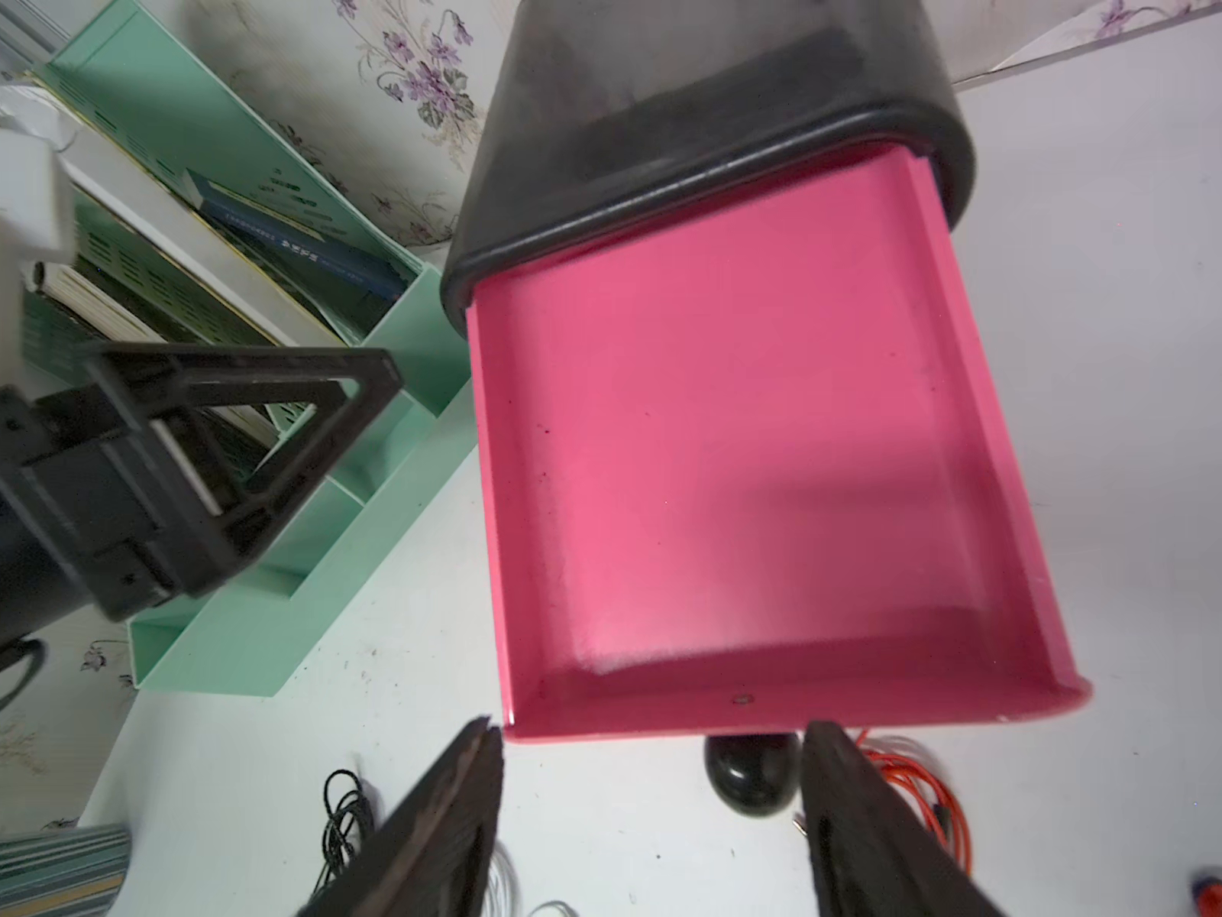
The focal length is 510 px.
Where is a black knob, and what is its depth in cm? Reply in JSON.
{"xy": [747, 782], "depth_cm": 15.1}
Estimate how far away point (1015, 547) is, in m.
0.136
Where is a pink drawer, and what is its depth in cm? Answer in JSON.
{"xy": [735, 444], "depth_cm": 19.2}
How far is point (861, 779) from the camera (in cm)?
7.7
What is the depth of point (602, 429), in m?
0.215
